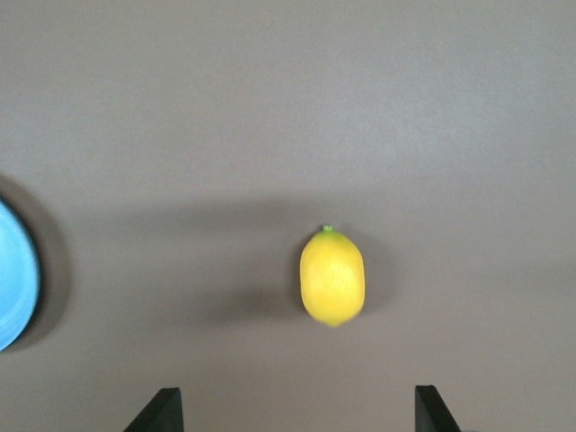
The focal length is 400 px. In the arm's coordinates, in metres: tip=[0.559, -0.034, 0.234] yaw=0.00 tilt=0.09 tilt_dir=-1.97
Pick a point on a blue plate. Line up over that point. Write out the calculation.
Blue plate: pixel (12, 277)
Where the gripper would land: (317, 277)
Error right in the image ≈ -0.309 m
Error up in the image ≈ -0.012 m
Image right, in the arm's axes = (cos(yaw), sin(yaw)) = (cos(0.00), sin(0.00)) = (1.000, 0.000)
Image up, in the arm's axes = (-sin(yaw), cos(yaw)) = (0.000, 1.000)
Move = error right × image right + error up × image up = -0.309 × (1.000, 0.000) + (-0.012) × (0.000, 1.000) = (-0.309, -0.012) m
Target = tip + move = (0.559, -0.034) + (-0.309, -0.012) = (0.250, -0.046) m
Distance to move = √((-0.309)² + (-0.012)²) = 0.309 m
Lined up to begin with (within 0.02 m)? 0.309 ≥ 0.02, so no
